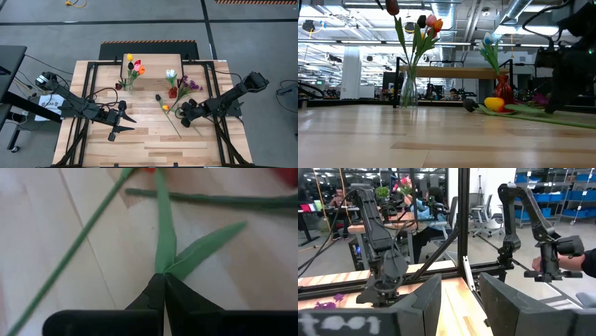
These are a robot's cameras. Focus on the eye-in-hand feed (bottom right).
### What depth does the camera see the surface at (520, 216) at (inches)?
Around 183.3 inches.

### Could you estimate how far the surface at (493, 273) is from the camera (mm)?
Around 762 millimeters.

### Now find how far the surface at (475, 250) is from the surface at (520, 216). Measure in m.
Around 2.410 meters.

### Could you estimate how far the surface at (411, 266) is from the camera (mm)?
Around 823 millimeters.

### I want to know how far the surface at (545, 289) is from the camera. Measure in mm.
Around 2035 millimeters.

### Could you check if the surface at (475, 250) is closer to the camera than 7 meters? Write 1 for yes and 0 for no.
1

